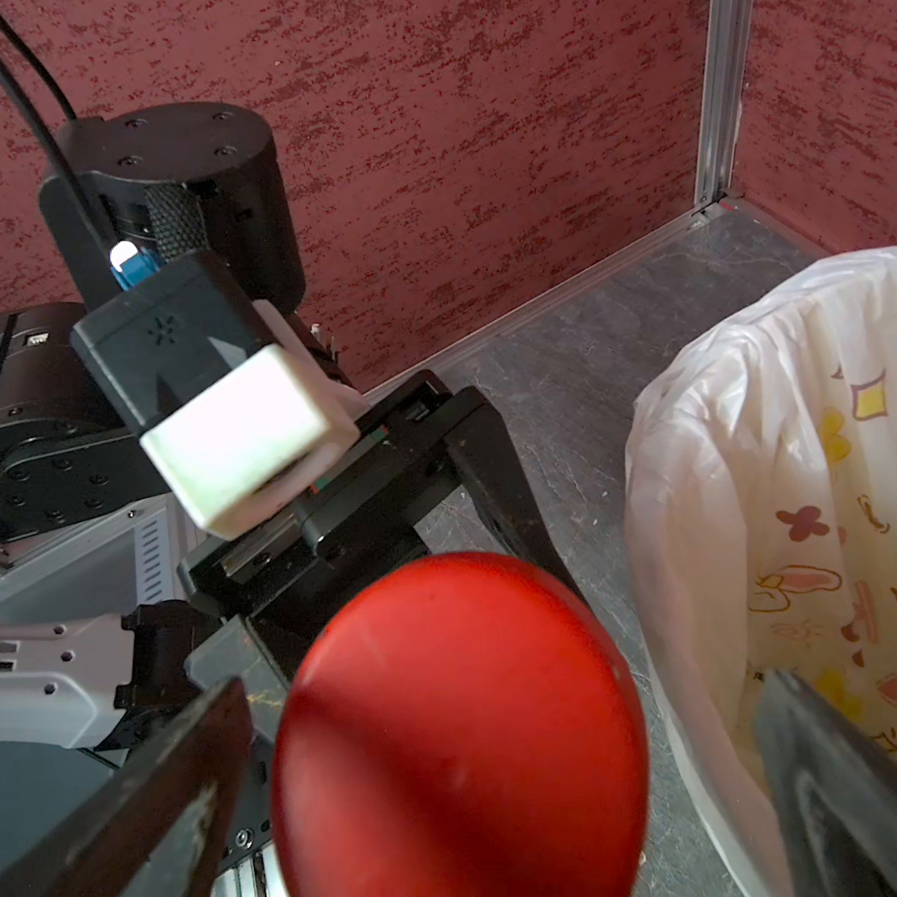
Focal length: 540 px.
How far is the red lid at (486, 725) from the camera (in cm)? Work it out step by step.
True size ~ 6.2 cm
Endpoints: (281, 725), (643, 725)
Size in pixels = 643 - 281 = 362 px
Depth = focal length * true size / size in pixels = 540 * 6.2 / 362 = 9.2 cm
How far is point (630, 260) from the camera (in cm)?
75.4
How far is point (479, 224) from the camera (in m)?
0.652
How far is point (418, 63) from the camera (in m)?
0.511
